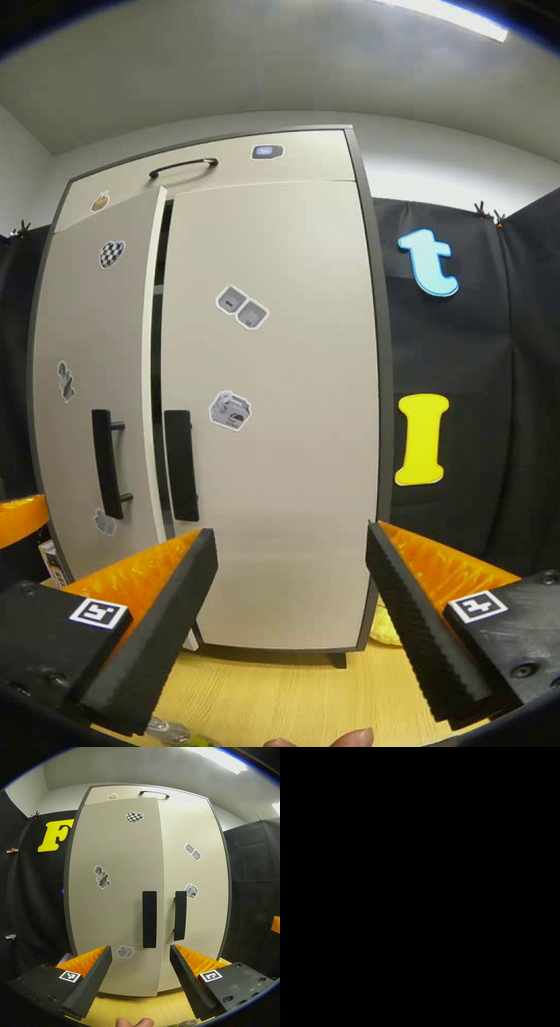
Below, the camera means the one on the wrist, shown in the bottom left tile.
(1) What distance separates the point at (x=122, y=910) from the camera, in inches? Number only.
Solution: 11.1
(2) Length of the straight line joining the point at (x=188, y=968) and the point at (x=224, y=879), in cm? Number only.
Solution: 37.4
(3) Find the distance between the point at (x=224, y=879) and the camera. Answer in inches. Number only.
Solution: 13.7
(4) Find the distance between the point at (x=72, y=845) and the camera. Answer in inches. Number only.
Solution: 12.3
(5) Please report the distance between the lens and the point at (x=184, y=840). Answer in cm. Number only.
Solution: 34.1
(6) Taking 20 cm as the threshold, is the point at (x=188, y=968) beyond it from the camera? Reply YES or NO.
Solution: NO
